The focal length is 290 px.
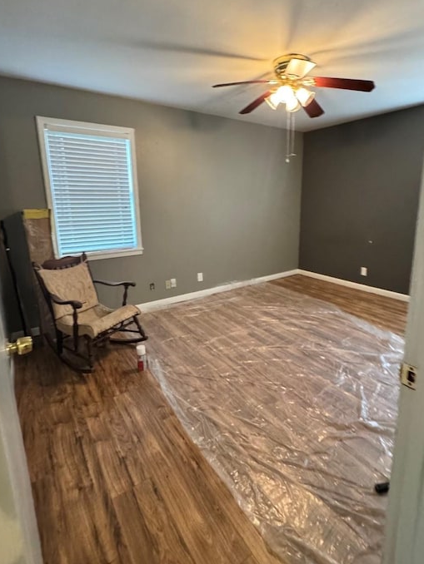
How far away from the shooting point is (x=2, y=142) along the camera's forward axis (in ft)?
9.06

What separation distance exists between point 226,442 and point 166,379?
0.79 m

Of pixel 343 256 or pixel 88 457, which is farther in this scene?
pixel 343 256

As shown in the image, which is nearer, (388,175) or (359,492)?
(359,492)

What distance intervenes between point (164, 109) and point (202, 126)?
542 millimetres

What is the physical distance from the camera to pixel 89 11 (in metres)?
1.66

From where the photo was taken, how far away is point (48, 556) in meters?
1.33

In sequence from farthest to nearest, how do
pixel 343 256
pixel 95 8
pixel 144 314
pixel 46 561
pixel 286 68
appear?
pixel 343 256 → pixel 144 314 → pixel 286 68 → pixel 95 8 → pixel 46 561

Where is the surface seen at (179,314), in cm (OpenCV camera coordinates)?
(-39, 37, 369)

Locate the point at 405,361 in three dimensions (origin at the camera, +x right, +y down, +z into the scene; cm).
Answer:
(47, 19, 70)

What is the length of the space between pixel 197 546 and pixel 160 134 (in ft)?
12.1

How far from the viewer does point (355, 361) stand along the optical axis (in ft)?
8.39

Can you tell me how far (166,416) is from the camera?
2.06 m

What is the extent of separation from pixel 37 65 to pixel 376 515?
380 centimetres

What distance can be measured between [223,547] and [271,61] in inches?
122

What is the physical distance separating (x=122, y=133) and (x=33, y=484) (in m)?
3.18

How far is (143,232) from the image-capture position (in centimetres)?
369

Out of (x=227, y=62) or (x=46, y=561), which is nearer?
(x=46, y=561)

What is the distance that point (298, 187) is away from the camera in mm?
4986

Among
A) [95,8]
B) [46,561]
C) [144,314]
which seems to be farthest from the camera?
[144,314]

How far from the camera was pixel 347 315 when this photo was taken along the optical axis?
11.4 ft

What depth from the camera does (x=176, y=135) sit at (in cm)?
358

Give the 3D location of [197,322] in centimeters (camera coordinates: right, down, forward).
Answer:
(-15, 45, 345)
